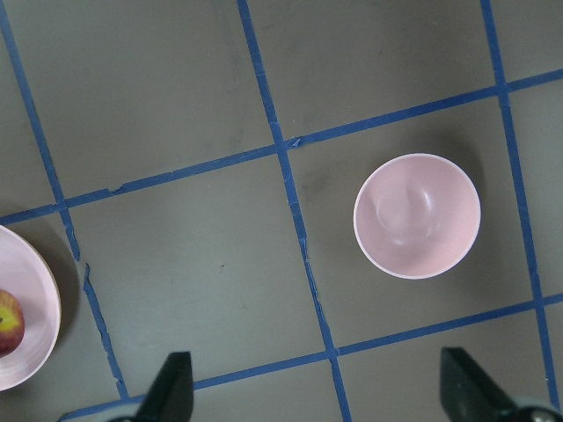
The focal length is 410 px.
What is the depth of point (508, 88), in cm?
41.6
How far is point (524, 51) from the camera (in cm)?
41.1
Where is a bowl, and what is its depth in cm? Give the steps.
Position in the image: (417, 208)
Edges: (416, 154), (416, 278)
Apparent size = 278 − 154 = 124 px
True size ≈ 11.8 cm
Depth = focal length × true size / apparent size = 410 × 11.8 / 124 = 39.0 cm
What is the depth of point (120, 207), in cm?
43.5
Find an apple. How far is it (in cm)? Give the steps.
Position in the image: (12, 324)
Edges: (12, 295), (12, 351)
Apparent size = 351 − 295 = 56 px
True size ≈ 5.6 cm
Depth = focal length × true size / apparent size = 410 × 5.6 / 56 = 41.0 cm
